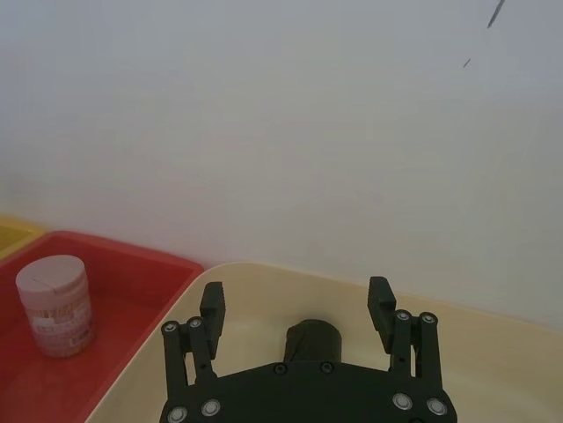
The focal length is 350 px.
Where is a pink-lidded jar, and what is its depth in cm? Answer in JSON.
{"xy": [51, 284], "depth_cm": 28.0}
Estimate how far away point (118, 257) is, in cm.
35.5
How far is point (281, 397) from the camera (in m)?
0.10
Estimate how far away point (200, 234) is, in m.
0.36
